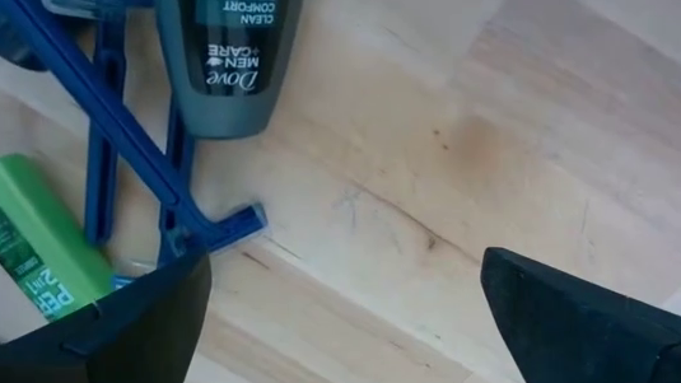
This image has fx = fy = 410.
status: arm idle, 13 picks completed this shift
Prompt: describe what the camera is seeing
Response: A gripper's two dark fingers are over a light wooden surface, with blue razors, a green bottle and a dark grey Dove Men+Care bottle on the left side.

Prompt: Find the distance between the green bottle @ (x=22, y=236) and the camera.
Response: 6.2 in.

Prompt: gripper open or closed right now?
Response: It's open.

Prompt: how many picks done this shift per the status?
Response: 13 picks

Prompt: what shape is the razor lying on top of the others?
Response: It's a long, thin handle with a short head set across the end.

